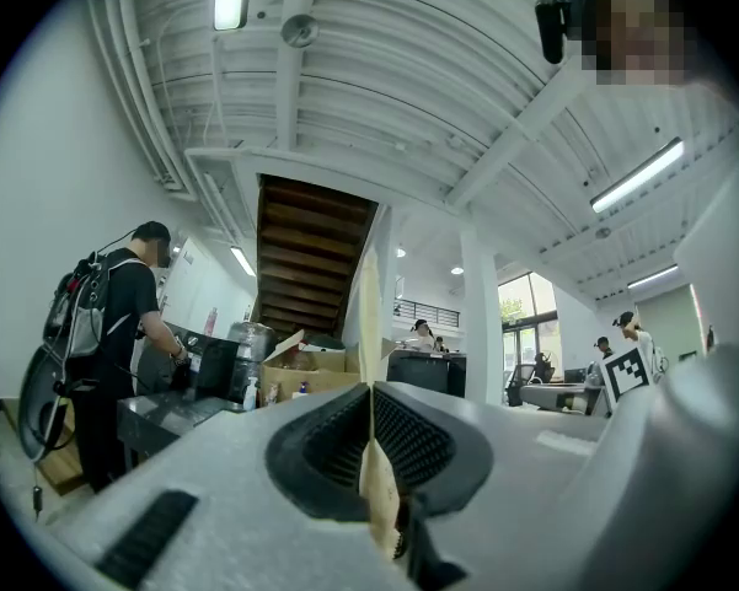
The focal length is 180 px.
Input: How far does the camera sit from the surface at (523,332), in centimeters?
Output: 531.4 cm
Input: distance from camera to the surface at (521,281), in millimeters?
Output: 5598 mm
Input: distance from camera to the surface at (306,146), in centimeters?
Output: 139.8 cm
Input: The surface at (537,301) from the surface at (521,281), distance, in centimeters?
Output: 96.0 cm
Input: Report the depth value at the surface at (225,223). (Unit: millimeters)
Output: 2150 mm
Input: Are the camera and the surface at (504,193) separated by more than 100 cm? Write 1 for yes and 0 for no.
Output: 1
